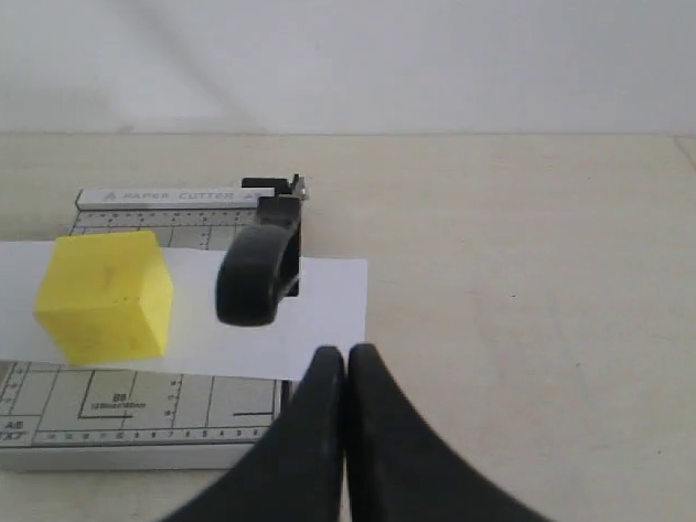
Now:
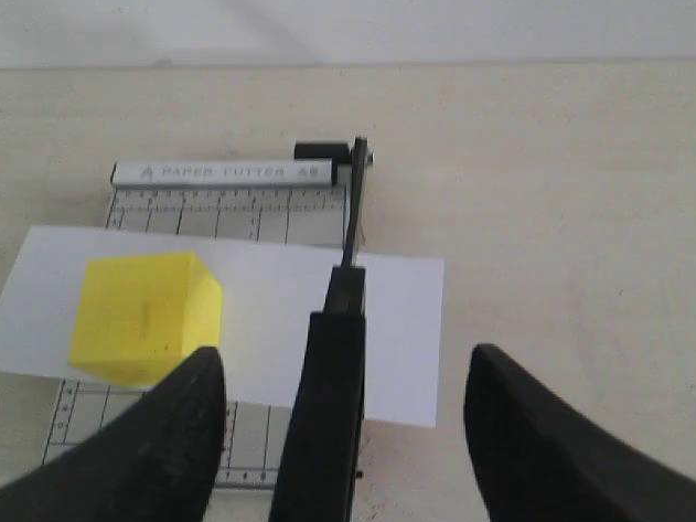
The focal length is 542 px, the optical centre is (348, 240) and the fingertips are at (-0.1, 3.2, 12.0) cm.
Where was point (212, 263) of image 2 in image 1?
[165, 266]
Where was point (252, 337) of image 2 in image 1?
[199, 323]
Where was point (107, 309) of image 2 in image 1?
[74, 271]
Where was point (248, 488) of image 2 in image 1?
[190, 444]
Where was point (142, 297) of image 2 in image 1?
[105, 263]
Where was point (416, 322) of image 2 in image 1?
[345, 304]
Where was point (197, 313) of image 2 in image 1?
[153, 284]
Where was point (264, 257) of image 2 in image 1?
[213, 261]
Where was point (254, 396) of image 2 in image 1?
[199, 370]
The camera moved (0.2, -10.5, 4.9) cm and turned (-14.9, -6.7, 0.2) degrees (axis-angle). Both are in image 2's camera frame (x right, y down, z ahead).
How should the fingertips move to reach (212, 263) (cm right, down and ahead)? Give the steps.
Match in image 1: (165, 266)
Lens distortion: small
With the camera's turn undone = (165, 266) rotated by (14.9, 6.7, -0.2) degrees = (230, 125)
Shift in y = 125 − 263 = -138 px
Pixels from centre = 125 − 240 = -115 px
Depth = (focal length × move down − pixels from centre × move ahead) ÷ shift = (542 × (-10.5) − (-115) × 4.9) ÷ (-138) = (-5691 − (-563.5)) ÷ (-138) = -5127.5 ÷ (-138) = 37.2 cm
Right of the camera = (x − centre x) × depth ÷ focal length = (212 − 348) × 37.2 ÷ 542 = -9.3 cm
Down from the camera = (y − centre y) × depth ÷ focal length = (263 − 240) × 37.2 ÷ 542 = 1.6 cm
Offset = (right, down, depth) − fingertips = (-9.3, 1.6, 37.2) − (-0.1, 3.2, 12.0) = (-9.2, -1.6, 25.2) cm
Between the fingers? no
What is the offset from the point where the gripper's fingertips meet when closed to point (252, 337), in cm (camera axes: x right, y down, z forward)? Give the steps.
Match in image 1: (199, 323)
Lens distortion: small
With the camera's turn undone = (199, 323) rotated by (14.9, 6.7, -0.2) degrees = (266, 181)
Shift in y = 181 − 337 = -156 px
Pixels from centre = 181 − 240 = -59 px
Depth = (focal length × move down − pixels from centre × move ahead) ÷ shift = (542 × (-10.5) − (-59) × 4.9) ÷ (-156) = (-5691 − (-289.1)) ÷ (-156) = -5401.9 ÷ (-156) = 34.6 cm
Right of the camera = (x − centre x) × depth ÷ focal length = (252 − 348) × 34.6 ÷ 542 = -6.1 cm
Down from the camera = (y − centre y) × depth ÷ focal length = (337 − 240) × 34.6 ÷ 542 = 6.2 cm
Offset = (right, down, depth) − fingertips = (-6.1, 6.2, 34.6) − (-0.1, 3.2, 12.0) = (-6.0, 3.0, 22.6) cm
Between the fingers? no
